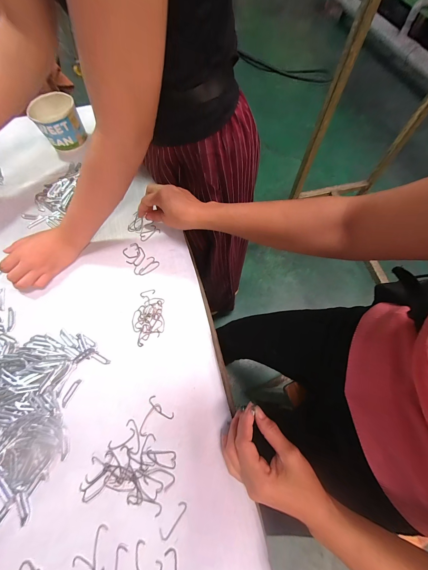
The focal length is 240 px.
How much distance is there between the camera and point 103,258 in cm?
41.6

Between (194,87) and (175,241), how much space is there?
22.1 cm

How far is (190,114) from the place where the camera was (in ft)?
1.137

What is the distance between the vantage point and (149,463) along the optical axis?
0.296 m

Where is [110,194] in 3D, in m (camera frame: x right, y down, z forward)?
(-0.148, -0.130, 0.338)

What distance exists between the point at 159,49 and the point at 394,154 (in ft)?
3.485

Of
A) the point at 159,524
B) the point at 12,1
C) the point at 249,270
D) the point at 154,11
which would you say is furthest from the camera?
the point at 249,270

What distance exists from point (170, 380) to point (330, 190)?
1.069m

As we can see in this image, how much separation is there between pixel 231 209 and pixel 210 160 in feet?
0.339

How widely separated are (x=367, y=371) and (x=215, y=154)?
391 mm

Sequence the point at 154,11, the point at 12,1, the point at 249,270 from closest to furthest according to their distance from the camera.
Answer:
the point at 154,11, the point at 12,1, the point at 249,270

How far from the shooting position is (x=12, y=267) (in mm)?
364

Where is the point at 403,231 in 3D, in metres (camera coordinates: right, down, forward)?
(0.183, -0.052, 0.229)

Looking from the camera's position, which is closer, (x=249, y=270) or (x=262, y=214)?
(x=262, y=214)

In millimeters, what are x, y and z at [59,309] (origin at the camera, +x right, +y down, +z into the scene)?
(-250, 41, 383)

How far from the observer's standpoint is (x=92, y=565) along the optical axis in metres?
0.259

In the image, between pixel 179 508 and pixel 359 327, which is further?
pixel 359 327

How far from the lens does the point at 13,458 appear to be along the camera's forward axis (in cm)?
29.5

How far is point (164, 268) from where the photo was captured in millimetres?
406

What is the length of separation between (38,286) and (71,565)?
0.358 m

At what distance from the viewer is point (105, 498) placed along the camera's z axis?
0.281 metres

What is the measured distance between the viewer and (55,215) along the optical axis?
45.4cm

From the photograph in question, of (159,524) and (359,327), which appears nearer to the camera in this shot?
(159,524)
